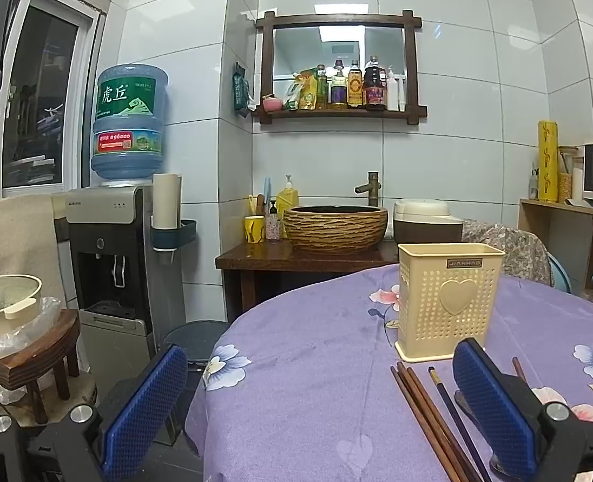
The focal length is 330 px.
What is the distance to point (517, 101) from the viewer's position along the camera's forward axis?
1244 millimetres

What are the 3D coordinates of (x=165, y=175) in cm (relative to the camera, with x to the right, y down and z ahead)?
(-39.2, -19.4, 92.3)

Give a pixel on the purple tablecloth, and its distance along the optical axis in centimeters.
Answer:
(320, 372), 40.6 centimeters

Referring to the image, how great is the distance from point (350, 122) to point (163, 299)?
1.06 m

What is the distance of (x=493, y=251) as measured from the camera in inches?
16.01

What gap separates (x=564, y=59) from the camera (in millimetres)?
991

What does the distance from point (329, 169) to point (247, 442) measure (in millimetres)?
1295

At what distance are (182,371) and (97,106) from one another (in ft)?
3.71

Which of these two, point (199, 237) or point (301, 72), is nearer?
point (199, 237)

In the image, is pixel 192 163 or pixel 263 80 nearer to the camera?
pixel 192 163

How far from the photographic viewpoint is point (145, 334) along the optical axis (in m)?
0.94

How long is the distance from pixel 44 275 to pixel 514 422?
1178mm

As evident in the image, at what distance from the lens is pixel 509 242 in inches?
36.74

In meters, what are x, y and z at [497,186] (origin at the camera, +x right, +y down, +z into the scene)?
(0.935, -0.264, 1.337)

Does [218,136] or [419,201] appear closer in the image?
[419,201]

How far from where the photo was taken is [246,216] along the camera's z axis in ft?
4.69

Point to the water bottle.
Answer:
[129,123]

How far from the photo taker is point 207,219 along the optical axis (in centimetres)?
115.2

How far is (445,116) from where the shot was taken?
4.359 ft
